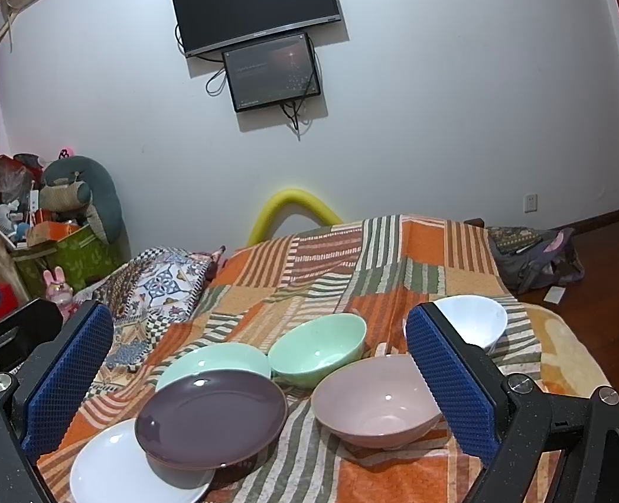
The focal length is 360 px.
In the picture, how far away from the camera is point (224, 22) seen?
1.337m

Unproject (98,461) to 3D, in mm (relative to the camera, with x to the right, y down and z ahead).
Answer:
(-262, 291, 367)

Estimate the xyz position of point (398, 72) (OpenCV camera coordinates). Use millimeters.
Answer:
(427, -783, 1474)

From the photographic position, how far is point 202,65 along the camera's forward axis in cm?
148.6

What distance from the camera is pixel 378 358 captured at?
44.3 centimetres

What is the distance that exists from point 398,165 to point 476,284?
42.24 inches

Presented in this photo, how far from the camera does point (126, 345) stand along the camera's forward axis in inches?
32.65

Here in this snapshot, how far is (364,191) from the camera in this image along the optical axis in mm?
1697

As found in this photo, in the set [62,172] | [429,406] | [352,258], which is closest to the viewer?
[429,406]

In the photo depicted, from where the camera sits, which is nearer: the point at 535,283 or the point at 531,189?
the point at 535,283

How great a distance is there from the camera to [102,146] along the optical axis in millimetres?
1637

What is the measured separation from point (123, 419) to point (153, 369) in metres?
0.185

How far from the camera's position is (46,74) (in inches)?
58.12

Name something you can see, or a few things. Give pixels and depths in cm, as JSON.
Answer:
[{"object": "pink bowl", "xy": [377, 401], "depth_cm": 41.1}, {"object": "white bowl", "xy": [475, 318], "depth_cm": 49.0}, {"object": "green bowl", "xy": [318, 347], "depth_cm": 54.5}, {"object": "white plate", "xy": [126, 480], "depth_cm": 34.5}, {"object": "pale green plate", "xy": [212, 359], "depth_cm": 58.1}, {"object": "dark purple plate", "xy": [212, 418], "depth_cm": 43.3}]

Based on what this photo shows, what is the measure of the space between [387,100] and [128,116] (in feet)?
4.160

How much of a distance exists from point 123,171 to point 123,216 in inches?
9.83

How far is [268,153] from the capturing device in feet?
5.391

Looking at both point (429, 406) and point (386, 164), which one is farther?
point (386, 164)
